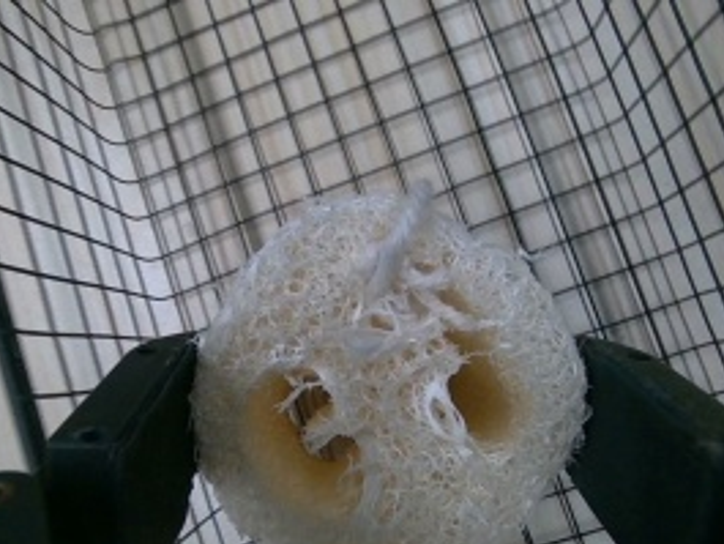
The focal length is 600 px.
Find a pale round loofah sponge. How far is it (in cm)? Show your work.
Pixel: (392, 411)
Endpoints: (227, 294), (542, 491)
Size in the image = sqrt((542 - 227)^2 + (491 - 294)^2) = 372 px
True size: about 4.9 cm
Depth = focal length * true size / size in the image = 600 * 4.9 / 372 = 7.9 cm
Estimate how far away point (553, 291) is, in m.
0.17
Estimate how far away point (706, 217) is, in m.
0.16
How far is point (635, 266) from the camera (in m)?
0.17
